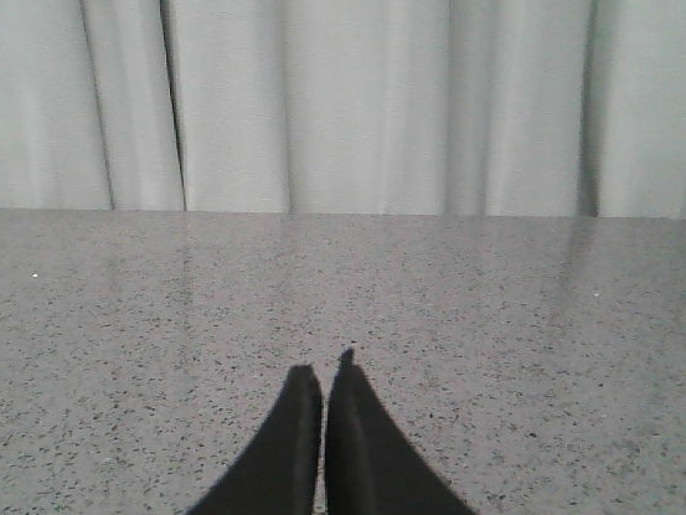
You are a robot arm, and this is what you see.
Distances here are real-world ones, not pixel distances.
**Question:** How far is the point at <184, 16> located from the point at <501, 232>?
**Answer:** 35 cm

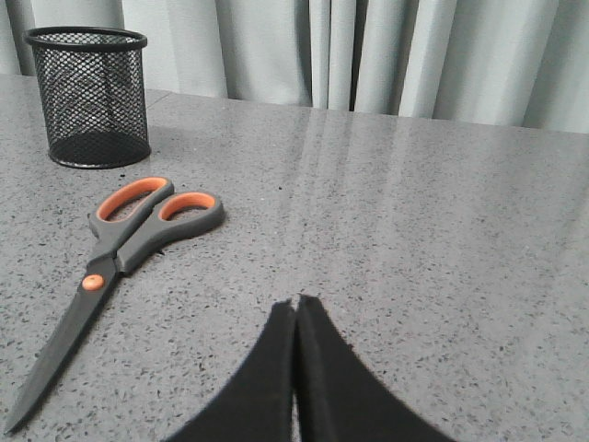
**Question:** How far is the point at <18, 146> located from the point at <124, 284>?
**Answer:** 23 cm

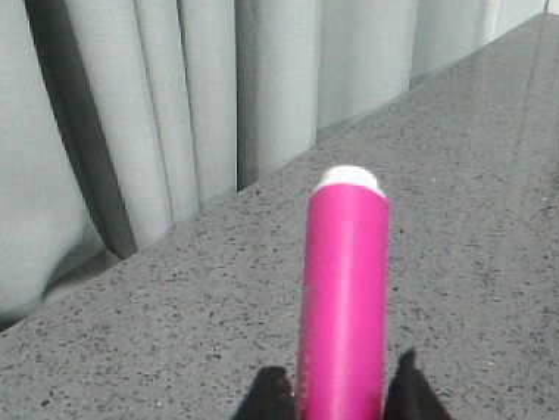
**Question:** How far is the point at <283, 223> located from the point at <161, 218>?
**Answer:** 6 cm

